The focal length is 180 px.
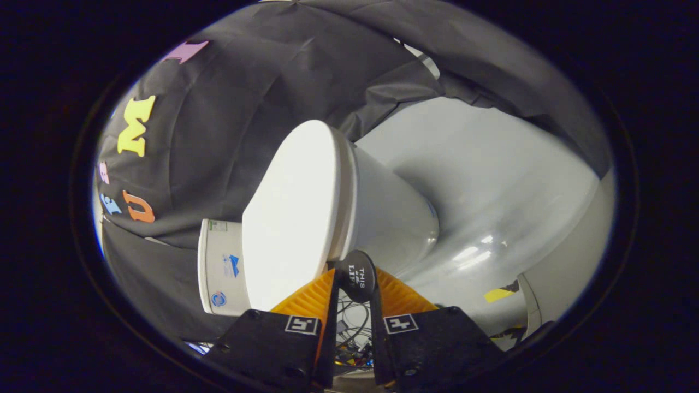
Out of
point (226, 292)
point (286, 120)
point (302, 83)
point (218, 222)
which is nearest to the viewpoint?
point (226, 292)

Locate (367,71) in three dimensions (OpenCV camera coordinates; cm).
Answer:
(6.2, -68.2, 60.7)

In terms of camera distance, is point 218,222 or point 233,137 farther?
point 233,137

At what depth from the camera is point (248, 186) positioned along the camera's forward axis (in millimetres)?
926

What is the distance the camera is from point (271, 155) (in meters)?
0.86

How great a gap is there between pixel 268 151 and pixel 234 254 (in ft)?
2.11

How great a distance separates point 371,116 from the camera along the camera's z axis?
82.7 cm

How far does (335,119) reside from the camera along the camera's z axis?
0.85m

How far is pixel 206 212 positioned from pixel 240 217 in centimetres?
27.1

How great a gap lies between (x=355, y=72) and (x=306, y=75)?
9.01 inches

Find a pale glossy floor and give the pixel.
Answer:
(492, 180)

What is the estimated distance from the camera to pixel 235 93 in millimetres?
495

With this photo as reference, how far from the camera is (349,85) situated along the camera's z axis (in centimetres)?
67.1

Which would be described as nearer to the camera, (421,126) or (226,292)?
(226,292)

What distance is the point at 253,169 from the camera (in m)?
0.86

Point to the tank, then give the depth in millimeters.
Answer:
[218, 267], 353 millimeters

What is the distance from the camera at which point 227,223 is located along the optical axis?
1.616 ft

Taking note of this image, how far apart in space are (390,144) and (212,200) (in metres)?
1.09

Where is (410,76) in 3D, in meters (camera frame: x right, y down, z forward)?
(0.262, -0.654, 0.585)
